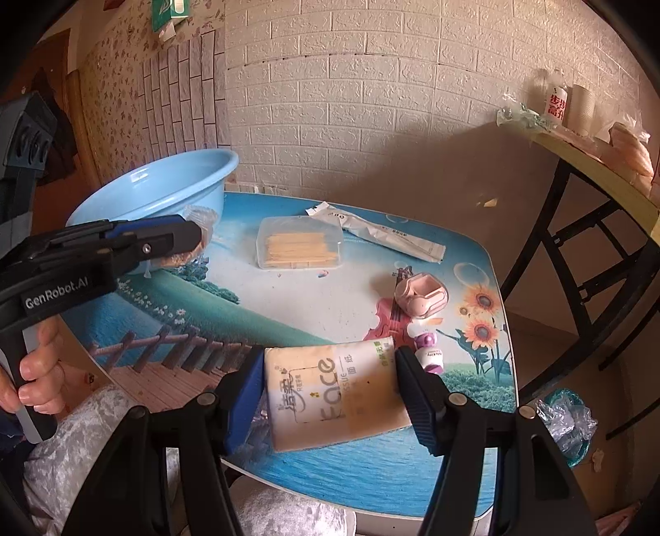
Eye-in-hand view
The distance between the lens and the point at (120,224) is 12 cm.
The distance from the point at (503,466) to the point at (339,282) is 21 cm.
Between the point at (511,258) and the point at (339,282), the object deeper in the scene is the point at (511,258).
